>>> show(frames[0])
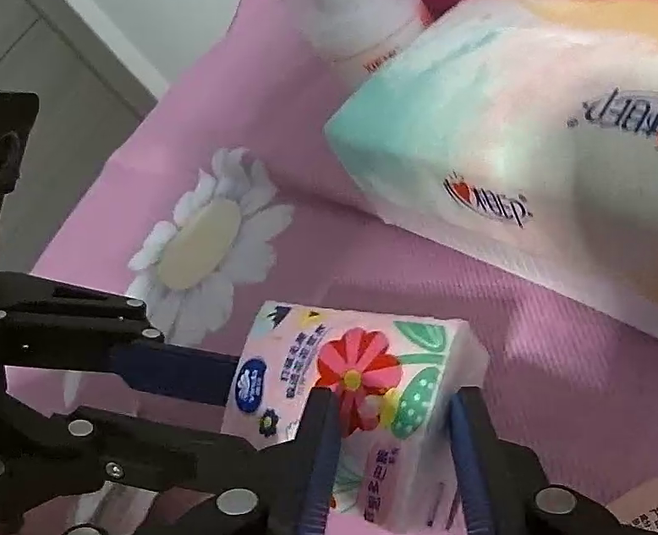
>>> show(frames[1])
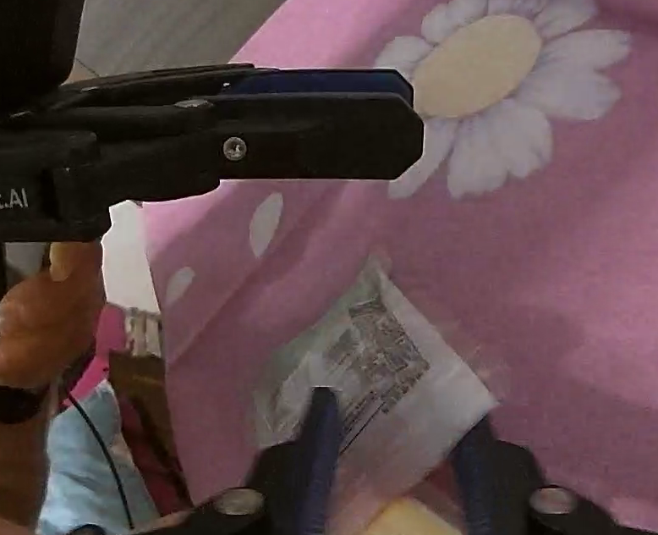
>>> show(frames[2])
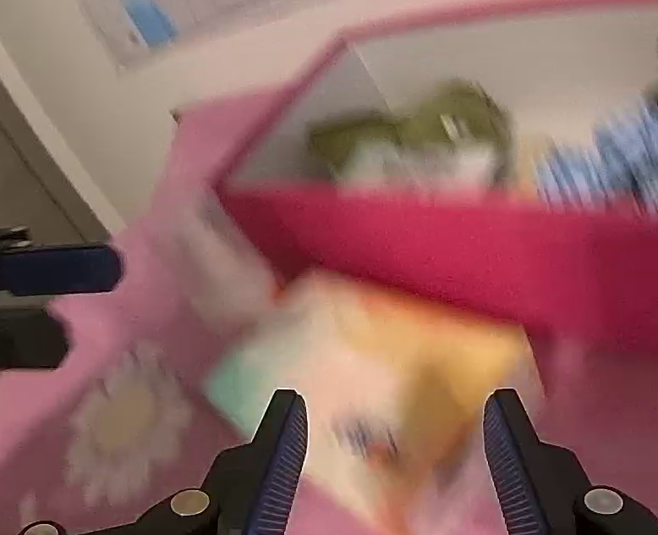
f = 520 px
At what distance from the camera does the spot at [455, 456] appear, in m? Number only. 0.166
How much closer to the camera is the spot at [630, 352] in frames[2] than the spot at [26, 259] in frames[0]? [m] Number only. 1.133
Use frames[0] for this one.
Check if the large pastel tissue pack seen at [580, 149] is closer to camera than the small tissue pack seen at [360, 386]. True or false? True
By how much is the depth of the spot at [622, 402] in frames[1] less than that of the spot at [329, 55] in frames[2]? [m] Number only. 0.269
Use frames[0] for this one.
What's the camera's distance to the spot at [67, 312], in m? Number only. 0.181
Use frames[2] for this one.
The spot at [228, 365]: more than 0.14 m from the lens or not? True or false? True
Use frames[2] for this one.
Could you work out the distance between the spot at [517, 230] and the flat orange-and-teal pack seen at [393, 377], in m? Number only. 0.070
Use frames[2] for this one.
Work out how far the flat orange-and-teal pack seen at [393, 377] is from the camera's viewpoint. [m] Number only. 0.188
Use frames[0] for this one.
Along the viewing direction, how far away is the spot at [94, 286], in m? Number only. 0.345
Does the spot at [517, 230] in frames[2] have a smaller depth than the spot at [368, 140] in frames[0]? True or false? False
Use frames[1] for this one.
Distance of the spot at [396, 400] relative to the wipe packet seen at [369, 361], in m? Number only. 0.017
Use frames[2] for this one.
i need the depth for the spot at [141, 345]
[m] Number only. 0.383
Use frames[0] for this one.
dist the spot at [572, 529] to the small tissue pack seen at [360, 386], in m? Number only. 0.065
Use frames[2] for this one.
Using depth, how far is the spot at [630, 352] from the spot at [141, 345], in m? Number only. 0.333
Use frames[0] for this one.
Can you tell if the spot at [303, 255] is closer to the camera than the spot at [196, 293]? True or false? True
